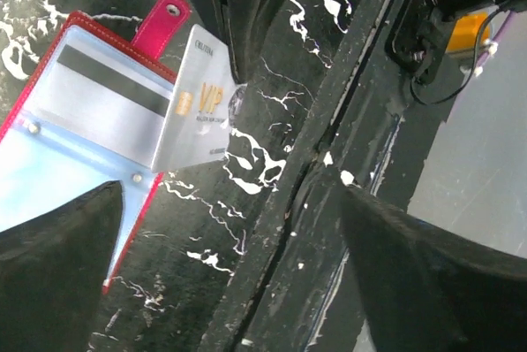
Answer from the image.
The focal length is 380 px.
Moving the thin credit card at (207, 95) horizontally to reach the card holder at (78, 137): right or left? Left
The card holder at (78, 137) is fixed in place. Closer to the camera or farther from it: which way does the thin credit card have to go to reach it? Farther
